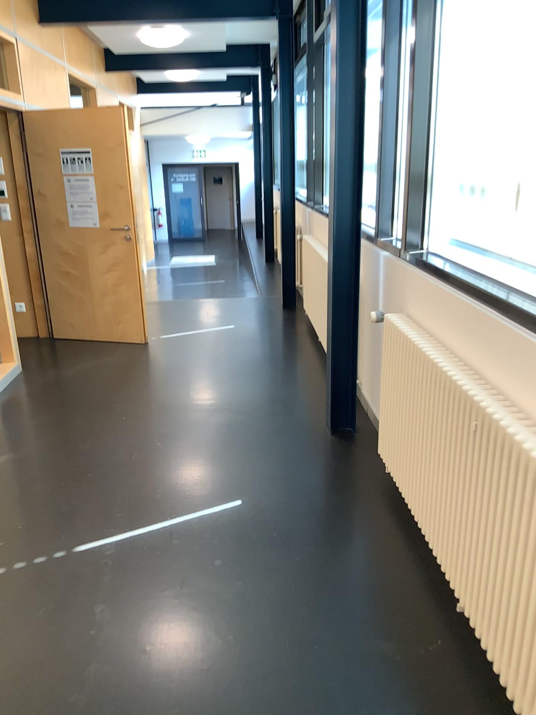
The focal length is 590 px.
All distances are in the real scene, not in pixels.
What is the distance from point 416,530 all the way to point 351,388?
1.36 metres

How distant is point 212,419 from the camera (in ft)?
12.3

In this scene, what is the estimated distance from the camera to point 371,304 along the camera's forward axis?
356 cm

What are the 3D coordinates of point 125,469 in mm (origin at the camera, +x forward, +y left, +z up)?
(3166, 753, -637)

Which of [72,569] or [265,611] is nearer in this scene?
[265,611]

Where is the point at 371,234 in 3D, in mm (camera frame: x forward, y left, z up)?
(3156, -555, 611)

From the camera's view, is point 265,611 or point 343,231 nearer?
point 265,611

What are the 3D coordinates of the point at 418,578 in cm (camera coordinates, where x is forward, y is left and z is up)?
(228, -58, -88)

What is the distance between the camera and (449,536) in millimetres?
2082

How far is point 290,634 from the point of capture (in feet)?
6.69

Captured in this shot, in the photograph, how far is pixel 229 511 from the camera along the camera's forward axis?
277cm

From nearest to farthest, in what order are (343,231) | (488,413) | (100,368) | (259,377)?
(488,413) < (343,231) < (259,377) < (100,368)

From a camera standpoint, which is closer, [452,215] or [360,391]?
[452,215]

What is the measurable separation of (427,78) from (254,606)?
2.36m

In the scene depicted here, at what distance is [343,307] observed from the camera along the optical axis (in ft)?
12.8

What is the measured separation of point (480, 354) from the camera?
78.8 inches

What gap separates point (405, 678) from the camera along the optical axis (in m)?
1.85

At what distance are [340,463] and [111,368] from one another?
2.30 metres

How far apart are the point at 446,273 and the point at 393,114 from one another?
3.24ft

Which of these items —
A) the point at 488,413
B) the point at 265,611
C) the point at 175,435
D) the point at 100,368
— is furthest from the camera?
the point at 100,368

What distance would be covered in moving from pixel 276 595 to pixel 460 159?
82.2 inches

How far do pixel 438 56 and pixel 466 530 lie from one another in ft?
6.70

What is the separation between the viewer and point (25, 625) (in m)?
2.09
